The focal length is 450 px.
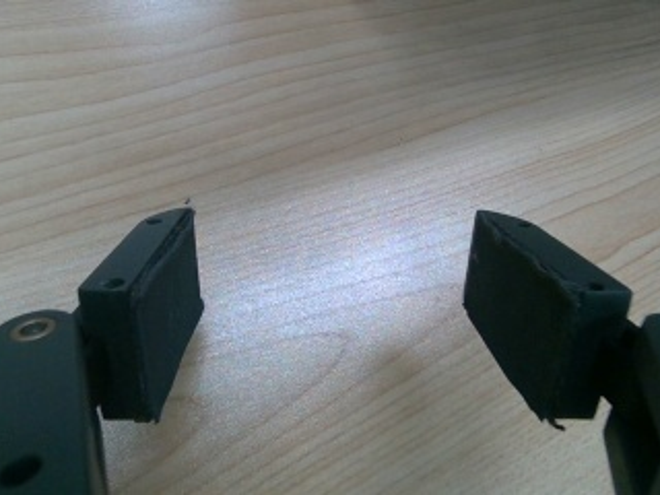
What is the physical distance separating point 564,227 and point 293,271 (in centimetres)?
9.4

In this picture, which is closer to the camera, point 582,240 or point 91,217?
point 91,217

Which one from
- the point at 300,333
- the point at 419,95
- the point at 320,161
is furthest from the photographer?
the point at 419,95

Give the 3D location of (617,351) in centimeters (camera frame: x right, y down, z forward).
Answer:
(4.5, 1.6, 7.2)

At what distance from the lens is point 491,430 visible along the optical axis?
0.112 metres

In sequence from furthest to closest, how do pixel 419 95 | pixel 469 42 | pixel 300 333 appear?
pixel 469 42
pixel 419 95
pixel 300 333

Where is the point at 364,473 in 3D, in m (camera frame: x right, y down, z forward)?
(0.008, 0.051, 0.101)

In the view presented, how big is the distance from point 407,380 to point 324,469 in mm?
30

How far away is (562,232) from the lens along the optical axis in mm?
152

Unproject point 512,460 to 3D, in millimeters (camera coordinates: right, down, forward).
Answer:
(44, 51, 110)

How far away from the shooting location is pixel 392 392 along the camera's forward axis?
0.112 m

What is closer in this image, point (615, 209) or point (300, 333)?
point (300, 333)

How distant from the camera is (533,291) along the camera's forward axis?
0.264 feet

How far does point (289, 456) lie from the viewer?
0.099m

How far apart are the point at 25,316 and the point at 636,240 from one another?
17.7 centimetres

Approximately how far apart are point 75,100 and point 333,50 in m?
0.095

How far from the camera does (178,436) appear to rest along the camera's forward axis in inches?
3.78

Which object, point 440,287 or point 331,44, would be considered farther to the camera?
point 331,44

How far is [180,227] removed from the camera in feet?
0.279

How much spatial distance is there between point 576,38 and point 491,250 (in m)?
0.181

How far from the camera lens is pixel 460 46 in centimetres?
19.3

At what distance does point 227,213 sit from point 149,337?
0.063 meters

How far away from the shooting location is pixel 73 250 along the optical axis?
0.111 meters
